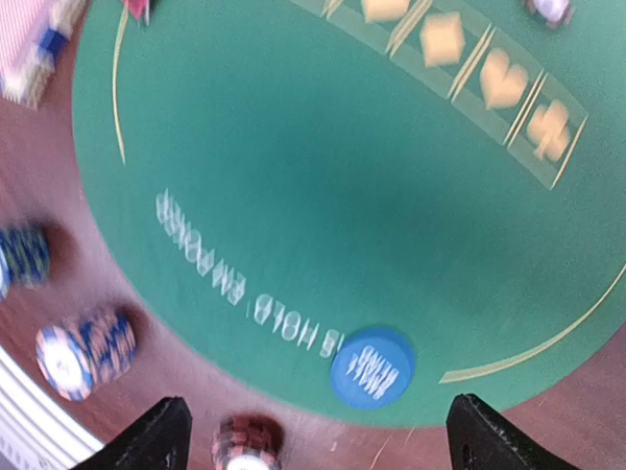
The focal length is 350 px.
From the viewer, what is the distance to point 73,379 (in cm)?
15.3

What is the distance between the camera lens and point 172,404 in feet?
0.295

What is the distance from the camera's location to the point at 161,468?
0.253 ft

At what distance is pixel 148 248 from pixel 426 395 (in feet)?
0.631

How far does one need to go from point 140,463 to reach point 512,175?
0.737ft

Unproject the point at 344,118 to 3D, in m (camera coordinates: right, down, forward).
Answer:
(0.018, -0.064, 0.189)

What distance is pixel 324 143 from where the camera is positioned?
190 mm

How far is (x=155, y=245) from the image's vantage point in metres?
0.195

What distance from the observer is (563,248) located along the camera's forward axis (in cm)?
19.3

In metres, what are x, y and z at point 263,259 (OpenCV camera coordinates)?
(-0.027, 0.014, 0.195)

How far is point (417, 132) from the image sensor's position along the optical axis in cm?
18.9

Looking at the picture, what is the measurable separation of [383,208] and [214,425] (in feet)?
0.573

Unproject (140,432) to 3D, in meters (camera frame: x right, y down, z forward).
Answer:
(-0.042, 0.049, 0.071)

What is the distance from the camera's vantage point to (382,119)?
189 mm

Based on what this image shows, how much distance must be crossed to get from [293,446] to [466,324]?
136mm

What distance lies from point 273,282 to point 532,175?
0.171 metres

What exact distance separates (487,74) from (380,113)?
0.254 ft

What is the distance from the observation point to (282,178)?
0.192 meters
